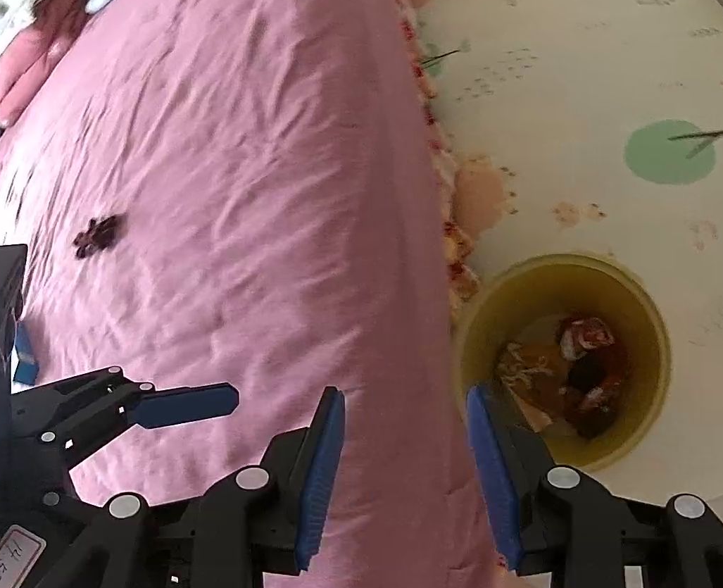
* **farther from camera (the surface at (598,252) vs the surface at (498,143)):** The surface at (498,143)
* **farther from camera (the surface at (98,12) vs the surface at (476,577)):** The surface at (98,12)
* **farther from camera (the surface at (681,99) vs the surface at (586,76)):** The surface at (586,76)
